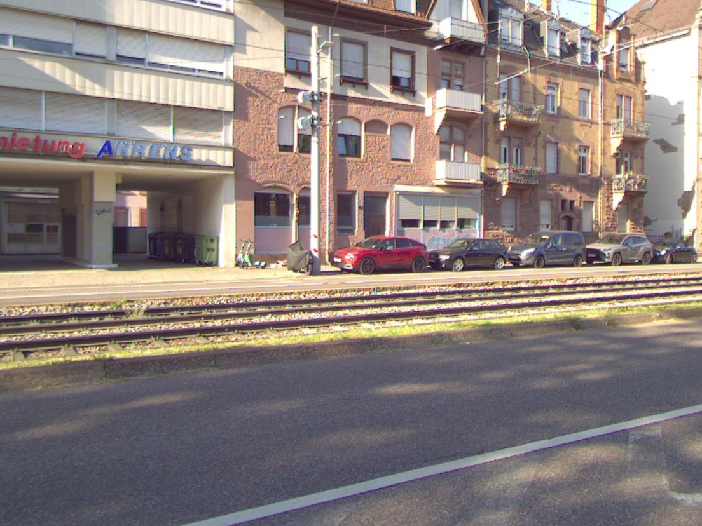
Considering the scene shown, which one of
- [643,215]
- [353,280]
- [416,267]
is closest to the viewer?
[353,280]

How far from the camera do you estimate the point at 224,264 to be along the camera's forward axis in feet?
86.8

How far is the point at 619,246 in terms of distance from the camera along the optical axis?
34078 mm

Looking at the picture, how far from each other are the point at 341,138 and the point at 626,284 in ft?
51.6

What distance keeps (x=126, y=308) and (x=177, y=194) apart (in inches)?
805

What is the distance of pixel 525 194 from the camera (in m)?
36.6

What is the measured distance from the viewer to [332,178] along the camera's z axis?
2967cm

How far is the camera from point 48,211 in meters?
39.8

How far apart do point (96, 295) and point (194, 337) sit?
600 cm

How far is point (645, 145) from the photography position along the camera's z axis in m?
48.2

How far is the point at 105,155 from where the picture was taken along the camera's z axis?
24.3 meters

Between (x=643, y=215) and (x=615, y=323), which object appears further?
(x=643, y=215)

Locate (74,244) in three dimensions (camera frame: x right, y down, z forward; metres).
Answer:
(-13.63, -0.92, 30.78)

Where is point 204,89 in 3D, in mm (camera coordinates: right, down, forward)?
(-6199, -7015, 26070)

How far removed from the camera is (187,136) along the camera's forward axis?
26047mm

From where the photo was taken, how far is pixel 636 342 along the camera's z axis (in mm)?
8467

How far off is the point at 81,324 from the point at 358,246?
15.3 m

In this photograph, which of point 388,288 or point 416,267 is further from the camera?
point 416,267

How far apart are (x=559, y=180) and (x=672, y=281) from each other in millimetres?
18368

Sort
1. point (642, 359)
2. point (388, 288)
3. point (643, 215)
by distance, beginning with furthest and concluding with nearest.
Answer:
point (643, 215)
point (388, 288)
point (642, 359)

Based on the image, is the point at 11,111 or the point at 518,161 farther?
the point at 518,161

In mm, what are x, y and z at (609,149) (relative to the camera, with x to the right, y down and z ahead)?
(16629, -7054, 40134)

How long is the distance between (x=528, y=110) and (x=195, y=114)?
19721 mm
